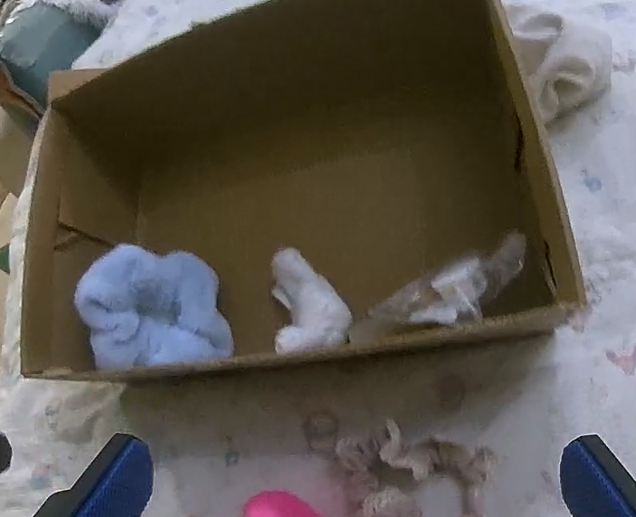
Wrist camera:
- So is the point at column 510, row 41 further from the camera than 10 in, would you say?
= No.
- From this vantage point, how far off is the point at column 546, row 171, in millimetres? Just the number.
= 169
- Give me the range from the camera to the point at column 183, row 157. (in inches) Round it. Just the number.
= 14
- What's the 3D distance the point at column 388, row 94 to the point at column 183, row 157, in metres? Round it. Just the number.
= 0.16
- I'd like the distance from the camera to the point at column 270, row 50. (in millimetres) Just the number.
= 272
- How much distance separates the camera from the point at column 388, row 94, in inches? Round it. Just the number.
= 12
